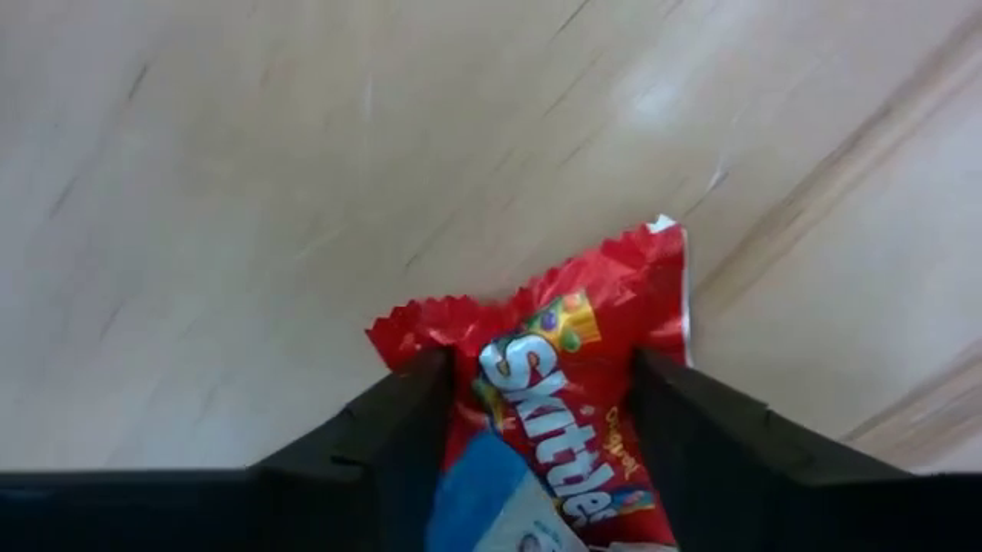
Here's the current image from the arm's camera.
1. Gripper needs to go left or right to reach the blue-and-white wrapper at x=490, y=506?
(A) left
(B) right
(A)
